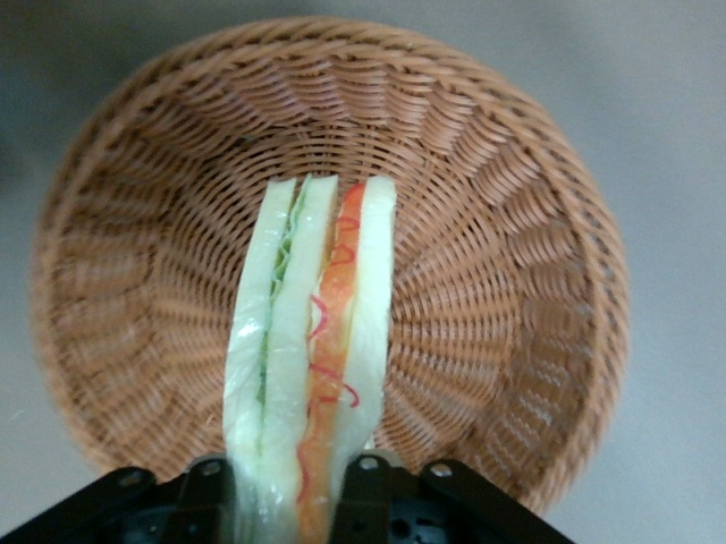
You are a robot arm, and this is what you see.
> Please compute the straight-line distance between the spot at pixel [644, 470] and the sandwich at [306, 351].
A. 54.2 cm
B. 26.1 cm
B. 26.1 cm
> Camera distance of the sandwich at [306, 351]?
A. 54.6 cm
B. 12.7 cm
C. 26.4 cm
B. 12.7 cm
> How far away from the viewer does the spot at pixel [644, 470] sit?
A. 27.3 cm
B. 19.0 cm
A. 27.3 cm
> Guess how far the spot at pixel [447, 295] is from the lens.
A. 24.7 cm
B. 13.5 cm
A. 24.7 cm
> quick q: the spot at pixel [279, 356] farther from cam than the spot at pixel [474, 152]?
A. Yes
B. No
B. No
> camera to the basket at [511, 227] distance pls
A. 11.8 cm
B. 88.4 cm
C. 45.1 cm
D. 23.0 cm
D. 23.0 cm
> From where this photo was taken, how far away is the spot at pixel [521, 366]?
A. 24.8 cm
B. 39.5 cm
A. 24.8 cm
